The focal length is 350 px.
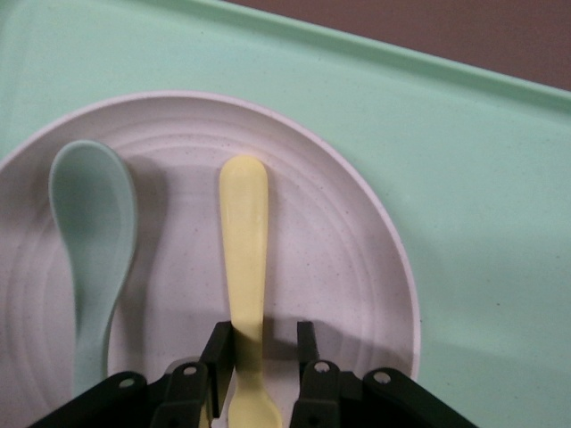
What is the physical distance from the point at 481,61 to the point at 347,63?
64 mm

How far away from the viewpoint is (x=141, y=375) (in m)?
0.114

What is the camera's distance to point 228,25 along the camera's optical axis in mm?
161

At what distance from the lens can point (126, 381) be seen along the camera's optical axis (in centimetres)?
10.9

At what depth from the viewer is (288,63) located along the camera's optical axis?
162mm

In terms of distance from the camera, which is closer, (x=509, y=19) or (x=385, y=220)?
(x=385, y=220)

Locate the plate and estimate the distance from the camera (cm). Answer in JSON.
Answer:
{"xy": [339, 267], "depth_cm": 16.0}

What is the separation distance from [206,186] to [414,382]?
0.113m

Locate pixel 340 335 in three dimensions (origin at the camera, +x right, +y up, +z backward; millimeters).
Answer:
(24, -56, -160)

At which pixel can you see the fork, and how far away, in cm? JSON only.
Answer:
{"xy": [244, 242], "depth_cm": 15.0}

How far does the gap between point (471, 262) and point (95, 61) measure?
0.203 meters

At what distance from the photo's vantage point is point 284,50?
0.162 metres

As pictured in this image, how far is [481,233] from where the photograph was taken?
0.162 meters

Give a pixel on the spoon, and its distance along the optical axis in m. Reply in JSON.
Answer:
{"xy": [88, 242], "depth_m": 0.146}

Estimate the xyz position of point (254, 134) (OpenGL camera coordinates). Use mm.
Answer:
(-14, 35, -149)

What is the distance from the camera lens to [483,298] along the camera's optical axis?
0.533 feet

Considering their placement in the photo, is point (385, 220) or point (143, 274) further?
point (143, 274)

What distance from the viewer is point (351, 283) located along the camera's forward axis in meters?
0.159
